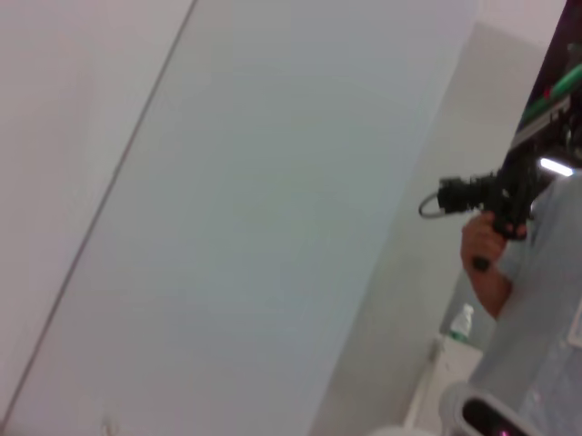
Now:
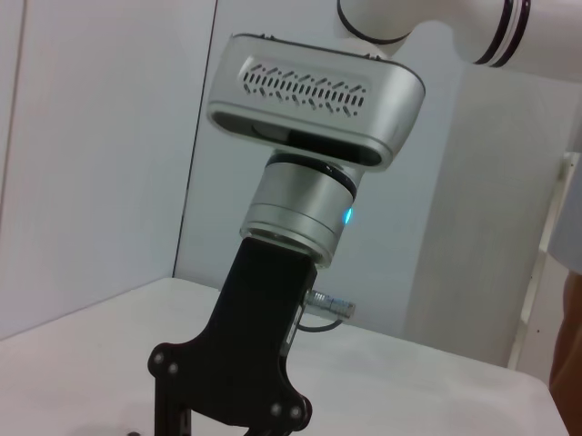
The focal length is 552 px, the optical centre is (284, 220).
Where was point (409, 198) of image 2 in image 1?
[301, 383]
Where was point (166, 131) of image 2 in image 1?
[37, 258]
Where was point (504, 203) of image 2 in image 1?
[375, 372]
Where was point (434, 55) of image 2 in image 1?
[352, 239]
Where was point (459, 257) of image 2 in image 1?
[324, 422]
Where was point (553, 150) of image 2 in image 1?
[426, 328]
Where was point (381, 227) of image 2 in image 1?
[264, 411]
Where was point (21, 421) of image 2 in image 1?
out of view
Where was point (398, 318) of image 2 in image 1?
out of view
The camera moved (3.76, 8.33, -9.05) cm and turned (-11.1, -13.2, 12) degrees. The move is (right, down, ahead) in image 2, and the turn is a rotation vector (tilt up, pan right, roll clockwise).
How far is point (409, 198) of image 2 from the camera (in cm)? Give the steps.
In image 1: (301, 383)
Lens distortion: small
Corrected for the turn = (301, 383) rotated by (11.1, 13.2, -12) degrees = (451, 256)
Disparity in y = 256 - 198 = 58 px
Pixels from centre = 256 - 220 = 36 px
Depth = (focal length * move down - pixels from centre * move ahead) / disparity = (552 * 8.33 - 36 * (-9.05)) / 58 = (4598.16 - (-325.8)) / 58 = 4923.96 / 58 = 84.9 cm
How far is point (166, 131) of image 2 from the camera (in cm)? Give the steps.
In image 1: (37, 258)
Lens distortion: small
Corrected for the turn = (37, 258) rotated by (11.1, 13.2, -12) degrees = (179, 186)
Disparity in y = 186 - 131 = 55 px
Pixels from centre = 186 - 220 = -34 px
Depth = (focal length * move down - pixels from centre * move ahead) / disparity = (552 * 8.33 - (-34) * (-9.05)) / 55 = (4598.16 - 307.7) / 55 = 4290.46 / 55 = 78.0 cm
